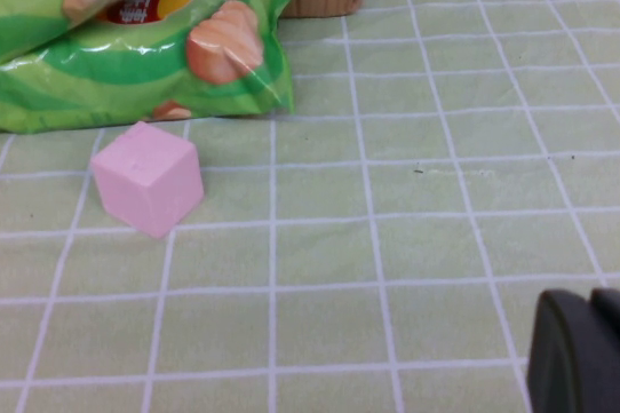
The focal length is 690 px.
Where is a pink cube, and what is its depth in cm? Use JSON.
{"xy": [148, 177], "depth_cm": 30.8}
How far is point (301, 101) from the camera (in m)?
0.406
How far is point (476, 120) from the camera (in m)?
0.390
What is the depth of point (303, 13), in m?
0.474
